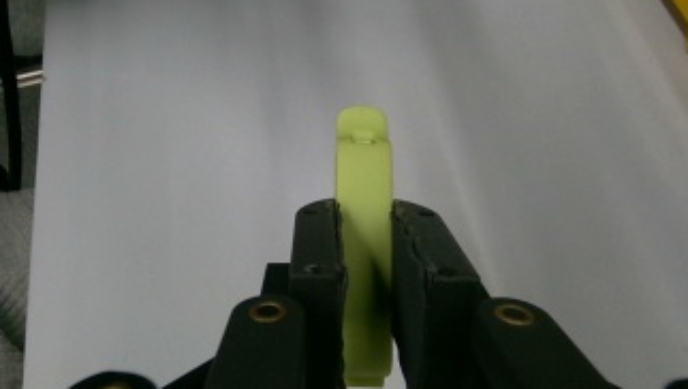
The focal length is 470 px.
- estimated depth of the small lime-green clip near x=364, y=204 (millimeters): 93
- measured depth of pixel x=129, y=302 (millimeters): 193
- more distant: pixel x=507, y=225 or pixel x=381, y=293: pixel x=507, y=225
- pixel x=667, y=308 z distance from camera (millimeters): 181
- pixel x=537, y=65 z-depth (millimeters): 231
